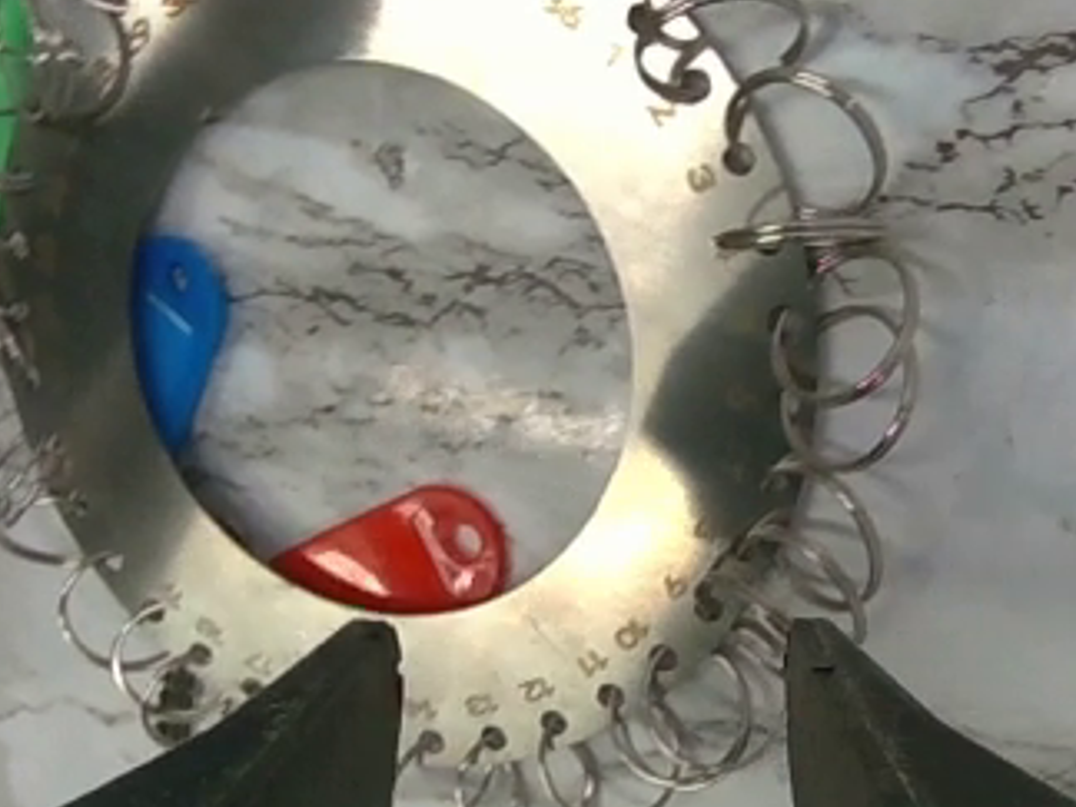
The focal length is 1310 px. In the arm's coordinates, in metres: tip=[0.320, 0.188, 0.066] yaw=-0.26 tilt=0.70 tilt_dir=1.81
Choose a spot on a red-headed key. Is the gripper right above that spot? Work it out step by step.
Red-headed key: pixel (426, 552)
Spot straight below the gripper: (720, 528)
Error right in the image ≈ -0.050 m
Error up in the image ≈ -0.009 m
Image right, in the arm's axes = (cos(yaw), sin(yaw)) = (cos(-0.26), sin(-0.26)) = (0.966, -0.257)
Image up, in the arm's axes = (-sin(yaw), cos(yaw)) = (0.257, 0.966)
Move = error right · image right + error up · image up = -0.050 · (0.966, -0.257) + (-0.009) · (0.257, 0.966) = (-0.051, 0.004) m
Goal = tip + move = (0.320, 0.188) + (-0.051, 0.004) = (0.269, 0.192) m
Length of the move = √((-0.051)² + 0.004²) = 0.051 m
Lined up (within 0.02 m)? 0.051 ≥ 0.02, so no
